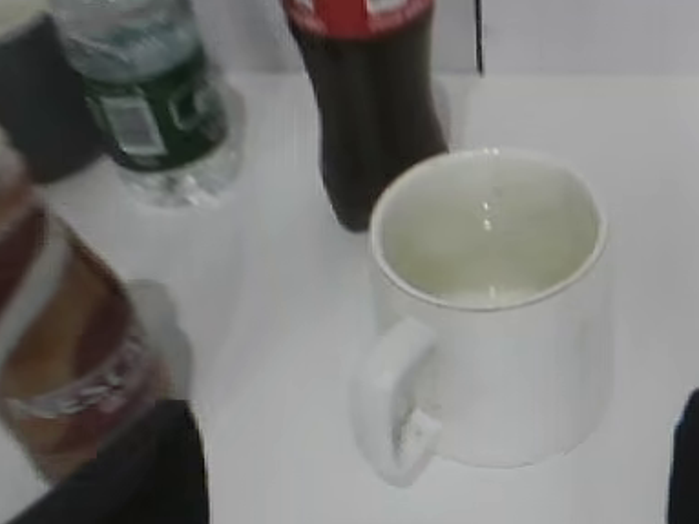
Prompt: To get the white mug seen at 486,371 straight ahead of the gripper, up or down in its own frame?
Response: down

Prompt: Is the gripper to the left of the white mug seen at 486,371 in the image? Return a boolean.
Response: true

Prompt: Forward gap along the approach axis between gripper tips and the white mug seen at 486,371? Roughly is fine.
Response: roughly 0.14 meters

